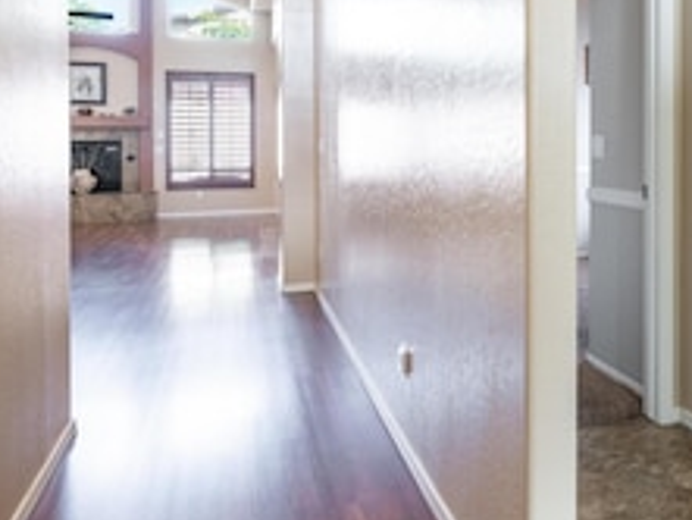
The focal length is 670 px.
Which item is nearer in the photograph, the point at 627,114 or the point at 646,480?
the point at 646,480

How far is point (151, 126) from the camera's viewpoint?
35.3ft

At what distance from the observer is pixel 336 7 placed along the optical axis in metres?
3.78

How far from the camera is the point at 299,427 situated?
299 centimetres

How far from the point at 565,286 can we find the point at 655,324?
4.90 ft

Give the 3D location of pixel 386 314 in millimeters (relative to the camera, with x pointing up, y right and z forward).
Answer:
(-208, 202, 2845)

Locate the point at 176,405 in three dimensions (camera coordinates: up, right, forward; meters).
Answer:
(-0.57, -0.60, 3.36)

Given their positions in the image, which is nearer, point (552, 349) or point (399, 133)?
point (552, 349)

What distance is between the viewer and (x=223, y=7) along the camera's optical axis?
10658 millimetres

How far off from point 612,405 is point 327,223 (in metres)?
2.27

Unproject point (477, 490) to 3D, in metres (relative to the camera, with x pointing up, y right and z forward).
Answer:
(-0.58, 0.36, 1.81)

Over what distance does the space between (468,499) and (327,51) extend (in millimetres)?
3041

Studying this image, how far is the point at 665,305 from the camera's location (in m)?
2.58

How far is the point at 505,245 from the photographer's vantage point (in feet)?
4.98

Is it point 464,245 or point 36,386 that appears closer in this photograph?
point 464,245

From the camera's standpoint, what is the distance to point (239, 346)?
4157 mm

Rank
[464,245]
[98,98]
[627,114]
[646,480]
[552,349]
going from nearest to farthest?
1. [552,349]
2. [464,245]
3. [646,480]
4. [627,114]
5. [98,98]

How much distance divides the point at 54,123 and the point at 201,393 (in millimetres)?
1365

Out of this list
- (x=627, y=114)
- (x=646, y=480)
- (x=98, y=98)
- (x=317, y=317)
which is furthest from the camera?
(x=98, y=98)

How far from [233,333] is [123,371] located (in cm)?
66

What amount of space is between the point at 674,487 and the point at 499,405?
1.03m

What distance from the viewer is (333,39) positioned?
395 cm

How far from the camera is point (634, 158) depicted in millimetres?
2797
